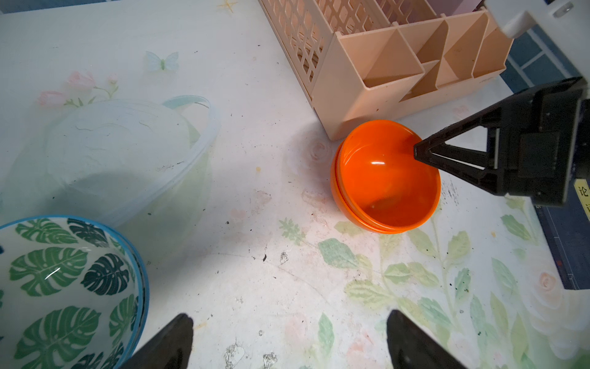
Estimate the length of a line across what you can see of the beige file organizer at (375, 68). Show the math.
True span ≈ 34.0 cm
Edges: (293, 69), (504, 69)
Apparent span = 504 - 293 = 211 px
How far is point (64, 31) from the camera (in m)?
0.258
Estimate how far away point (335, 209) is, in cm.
26.4
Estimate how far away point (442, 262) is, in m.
0.274
